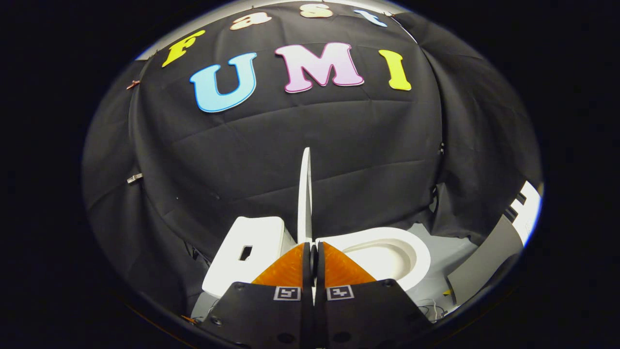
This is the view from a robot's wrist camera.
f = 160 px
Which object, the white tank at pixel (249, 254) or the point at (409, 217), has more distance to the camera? The point at (409, 217).
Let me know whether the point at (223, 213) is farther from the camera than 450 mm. Yes.
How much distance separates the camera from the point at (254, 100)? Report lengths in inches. 22.1 in.
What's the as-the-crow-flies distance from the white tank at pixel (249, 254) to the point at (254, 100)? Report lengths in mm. 662 mm.
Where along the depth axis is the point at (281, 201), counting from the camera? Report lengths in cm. 77.0 cm.
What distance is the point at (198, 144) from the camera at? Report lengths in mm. 570 mm.
